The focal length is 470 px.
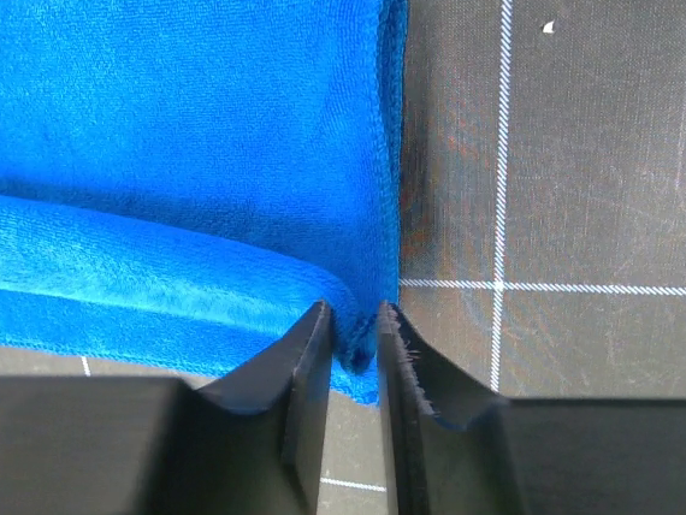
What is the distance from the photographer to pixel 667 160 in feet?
0.49

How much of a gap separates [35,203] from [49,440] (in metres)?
0.19

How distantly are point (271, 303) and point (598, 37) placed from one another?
0.14 meters

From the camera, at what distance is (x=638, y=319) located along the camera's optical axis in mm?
167

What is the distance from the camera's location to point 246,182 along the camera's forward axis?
180mm

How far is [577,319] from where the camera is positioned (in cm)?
17.3

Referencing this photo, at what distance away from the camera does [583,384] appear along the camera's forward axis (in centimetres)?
18.0

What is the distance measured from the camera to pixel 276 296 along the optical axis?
0.522ft

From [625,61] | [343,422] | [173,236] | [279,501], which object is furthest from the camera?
[343,422]

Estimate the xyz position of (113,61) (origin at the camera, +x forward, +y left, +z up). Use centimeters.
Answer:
(18.1, 8.7, 7.4)

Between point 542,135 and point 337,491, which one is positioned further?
point 337,491

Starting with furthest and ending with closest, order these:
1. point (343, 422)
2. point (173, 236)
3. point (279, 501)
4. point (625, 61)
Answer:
point (343, 422), point (173, 236), point (625, 61), point (279, 501)

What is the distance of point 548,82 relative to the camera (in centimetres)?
15.2

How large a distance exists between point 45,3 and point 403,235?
6.38 inches

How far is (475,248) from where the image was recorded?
0.18 meters

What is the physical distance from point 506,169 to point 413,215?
0.04 metres

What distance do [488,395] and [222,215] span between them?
0.446 ft

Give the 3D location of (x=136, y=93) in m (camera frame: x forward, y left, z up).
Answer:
(0.183, 0.079, 0.063)

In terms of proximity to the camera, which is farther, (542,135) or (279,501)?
(542,135)

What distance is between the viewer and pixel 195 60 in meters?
0.17

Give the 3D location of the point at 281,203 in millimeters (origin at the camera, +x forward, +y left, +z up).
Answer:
(178, 23, 20)

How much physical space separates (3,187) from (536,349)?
0.788 feet
